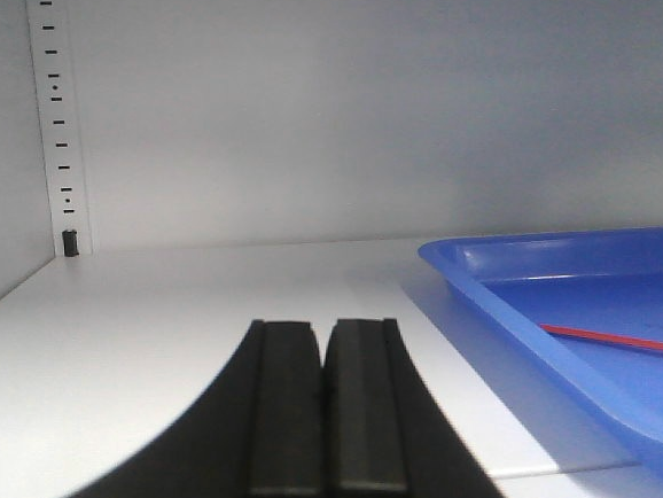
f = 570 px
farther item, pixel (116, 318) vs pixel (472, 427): Pixel (116, 318)
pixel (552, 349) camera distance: 23.6 centimeters
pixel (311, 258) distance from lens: 47.3 centimeters
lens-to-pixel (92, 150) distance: 49.6 centimeters
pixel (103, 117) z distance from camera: 49.1 centimeters
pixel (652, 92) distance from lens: 55.7 centimeters
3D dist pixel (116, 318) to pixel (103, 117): 22.2 centimeters
